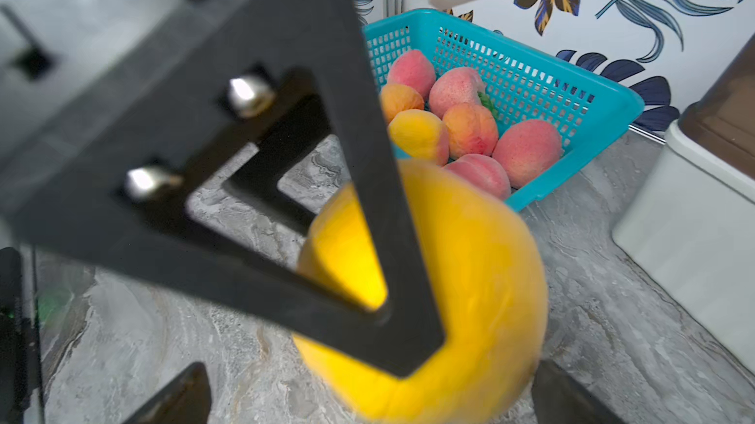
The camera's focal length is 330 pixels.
Which side of the image, right or left, is farther from the peach at (527, 152)?

Left

Splitting the image down the middle, would the left piece hold less or more of the peach at (527, 152) than the right piece?

Less

